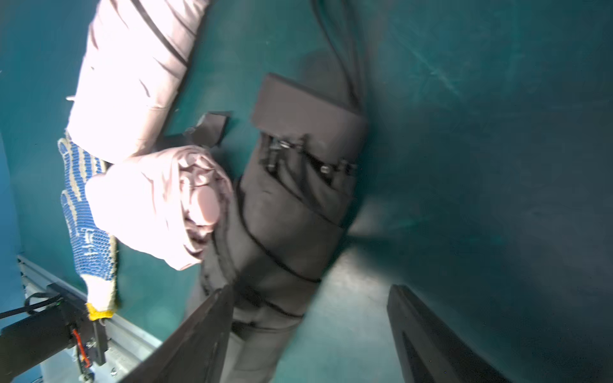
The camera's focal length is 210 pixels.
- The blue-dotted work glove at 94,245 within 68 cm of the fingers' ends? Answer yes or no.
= Yes.
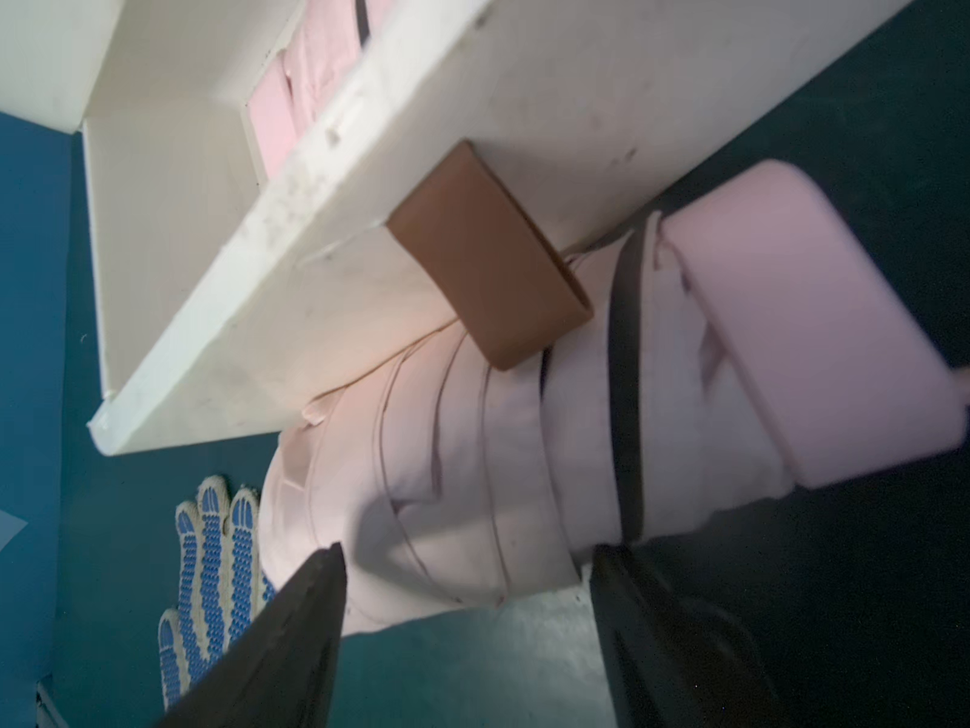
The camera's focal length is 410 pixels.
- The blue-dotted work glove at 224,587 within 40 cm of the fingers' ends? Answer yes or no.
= Yes.
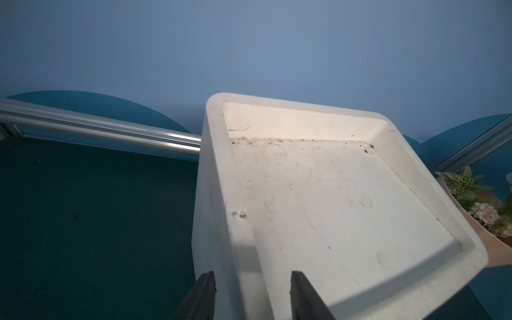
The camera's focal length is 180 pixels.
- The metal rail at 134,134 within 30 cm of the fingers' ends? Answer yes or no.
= No.
